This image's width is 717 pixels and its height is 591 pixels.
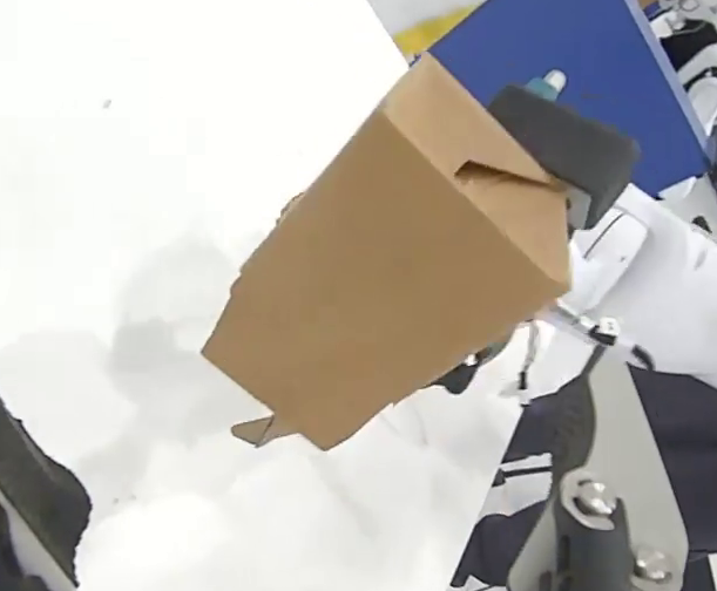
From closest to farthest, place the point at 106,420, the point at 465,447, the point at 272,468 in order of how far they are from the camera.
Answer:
the point at 106,420 < the point at 272,468 < the point at 465,447

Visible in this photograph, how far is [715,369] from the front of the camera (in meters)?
0.458

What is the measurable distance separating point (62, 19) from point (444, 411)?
1.431 feet

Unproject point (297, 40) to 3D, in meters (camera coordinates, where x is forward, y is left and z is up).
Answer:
(0.568, 0.061, 0.253)

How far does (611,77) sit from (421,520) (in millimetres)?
1243

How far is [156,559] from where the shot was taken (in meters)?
0.291

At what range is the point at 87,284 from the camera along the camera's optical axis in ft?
1.058

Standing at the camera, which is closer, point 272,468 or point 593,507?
point 593,507

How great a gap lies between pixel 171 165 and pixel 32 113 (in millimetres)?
95

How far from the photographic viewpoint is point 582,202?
238 mm

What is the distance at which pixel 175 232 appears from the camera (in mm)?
382

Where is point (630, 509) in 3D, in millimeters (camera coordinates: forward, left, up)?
(89, -43, -34)

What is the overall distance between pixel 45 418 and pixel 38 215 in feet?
0.394

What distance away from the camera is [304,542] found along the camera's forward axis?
0.364 m

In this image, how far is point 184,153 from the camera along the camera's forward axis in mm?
413

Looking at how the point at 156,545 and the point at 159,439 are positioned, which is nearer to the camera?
the point at 156,545

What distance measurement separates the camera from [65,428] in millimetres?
283

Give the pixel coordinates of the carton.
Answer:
[396, 277]
